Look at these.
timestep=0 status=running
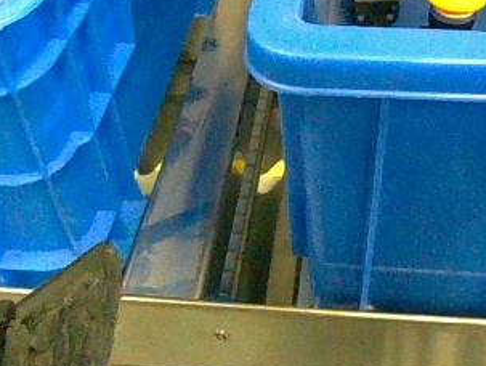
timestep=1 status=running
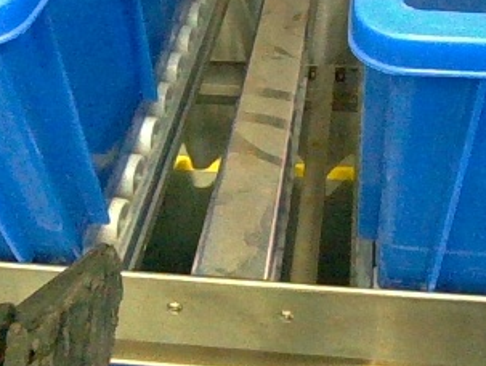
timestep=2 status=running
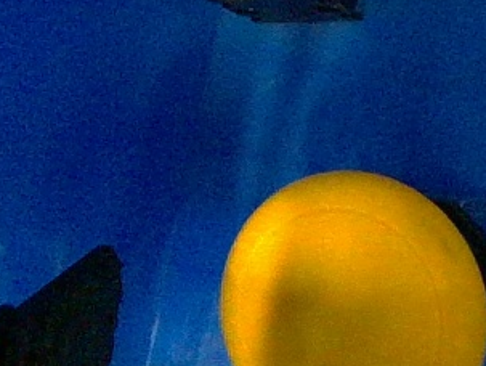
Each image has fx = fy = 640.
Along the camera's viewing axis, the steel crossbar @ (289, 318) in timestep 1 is 0.304 m out.
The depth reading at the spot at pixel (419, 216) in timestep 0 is 0.244 m.
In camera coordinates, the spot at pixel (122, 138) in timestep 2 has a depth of 0.159 m.
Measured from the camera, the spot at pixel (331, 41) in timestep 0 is 0.184 m away.
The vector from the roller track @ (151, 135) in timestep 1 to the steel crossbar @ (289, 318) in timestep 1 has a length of 0.153 m.
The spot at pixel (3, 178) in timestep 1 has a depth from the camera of 0.296 m.
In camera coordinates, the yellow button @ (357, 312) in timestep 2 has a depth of 0.089 m.
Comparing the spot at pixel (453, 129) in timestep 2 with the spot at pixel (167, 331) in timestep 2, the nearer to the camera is the spot at pixel (453, 129) in timestep 2.
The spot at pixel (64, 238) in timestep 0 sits 0.299 m from the camera.
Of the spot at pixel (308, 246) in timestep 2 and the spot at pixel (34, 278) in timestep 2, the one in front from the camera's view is the spot at pixel (308, 246) in timestep 2.
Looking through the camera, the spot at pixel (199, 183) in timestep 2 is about 0.182 m away.
